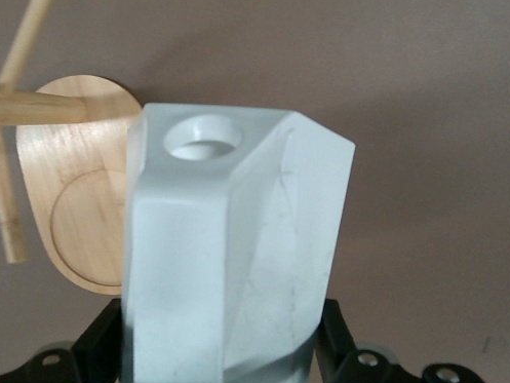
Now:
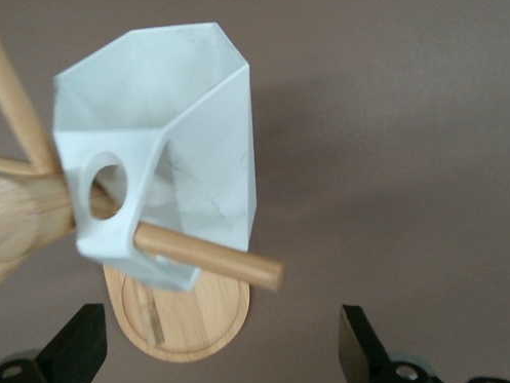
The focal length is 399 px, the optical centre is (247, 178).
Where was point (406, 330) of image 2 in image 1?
[345, 267]
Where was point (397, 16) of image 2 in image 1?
out of view
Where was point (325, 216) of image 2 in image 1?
hidden
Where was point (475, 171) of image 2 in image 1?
[423, 101]
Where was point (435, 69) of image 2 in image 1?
out of view
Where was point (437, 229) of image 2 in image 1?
[380, 163]
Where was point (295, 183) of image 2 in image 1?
hidden
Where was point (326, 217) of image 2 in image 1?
hidden
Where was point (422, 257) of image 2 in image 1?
[362, 192]
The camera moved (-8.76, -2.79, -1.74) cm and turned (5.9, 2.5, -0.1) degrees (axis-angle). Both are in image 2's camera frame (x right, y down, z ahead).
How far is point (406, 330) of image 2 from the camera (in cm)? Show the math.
Same point in image 1: (345, 267)
Lens distortion: small
With the camera's turn undone = (345, 267) rotated by (-5.9, -2.5, 0.1) degrees = (329, 310)
Parallax in x = 329 - 406 = -77 px
Pixels from centre = 329 - 247 = 82 px
Depth = (focal length · move right - pixels from centre · move ahead) / parallax = (399 · (-8.76) - 82 · (-1.74)) / (-77) = (-3495.24 - (-142.68)) / (-77) = -3352.56 / (-77) = 43.5 cm
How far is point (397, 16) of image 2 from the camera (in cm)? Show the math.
Same point in image 1: out of view, so can't triangulate
Depth by eye ≈ 41.2 cm
